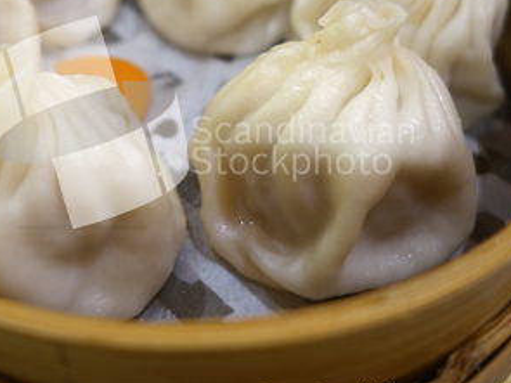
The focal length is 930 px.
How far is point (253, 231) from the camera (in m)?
0.18
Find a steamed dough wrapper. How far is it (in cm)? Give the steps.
Position in the image: (336, 162)
Opposite edges: (250, 276), (413, 54)
Size in pixels = sqrt((413 - 250)^2 + (276 - 54)^2) = 275 px
True size ≈ 5.0 cm
Depth = focal length * true size / size in pixels = 930 * 5.0 / 275 = 16.9 cm
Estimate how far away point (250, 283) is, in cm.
17.7
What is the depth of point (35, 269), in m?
0.16
